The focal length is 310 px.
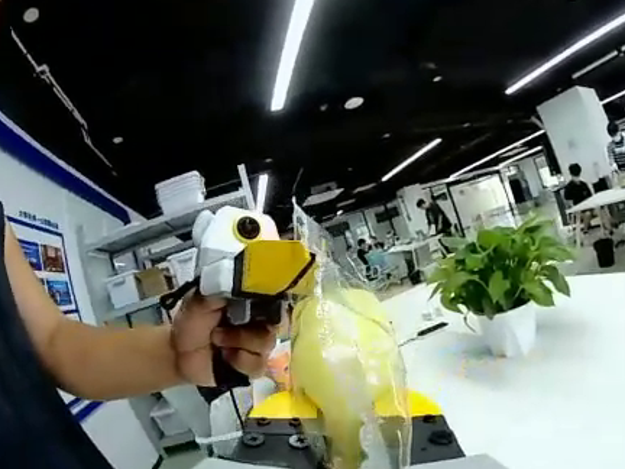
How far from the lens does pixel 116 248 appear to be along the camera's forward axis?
7.831 ft

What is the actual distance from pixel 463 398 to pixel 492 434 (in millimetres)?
155

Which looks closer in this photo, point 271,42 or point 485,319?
point 485,319

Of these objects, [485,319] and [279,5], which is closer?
[485,319]

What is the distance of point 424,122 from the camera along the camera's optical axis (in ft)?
14.40

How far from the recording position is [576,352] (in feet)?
1.45

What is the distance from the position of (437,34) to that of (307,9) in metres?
1.44

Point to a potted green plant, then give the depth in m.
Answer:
[507, 280], 0.553 m

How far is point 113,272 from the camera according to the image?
2.52 metres

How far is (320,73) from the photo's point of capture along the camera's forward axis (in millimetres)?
2743

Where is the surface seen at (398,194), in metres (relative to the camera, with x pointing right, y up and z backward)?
(1.791, 0.852, -6.202)

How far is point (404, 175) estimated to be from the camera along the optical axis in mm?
5981

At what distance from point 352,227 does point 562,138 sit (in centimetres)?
454.4

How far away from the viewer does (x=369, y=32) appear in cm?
224.6

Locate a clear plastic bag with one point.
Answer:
[349,388]

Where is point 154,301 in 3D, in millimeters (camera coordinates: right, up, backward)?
(-1207, -482, -2044)

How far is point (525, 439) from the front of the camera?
30.9 centimetres

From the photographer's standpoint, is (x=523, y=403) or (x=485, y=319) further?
(x=485, y=319)

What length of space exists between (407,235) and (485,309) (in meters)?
5.50
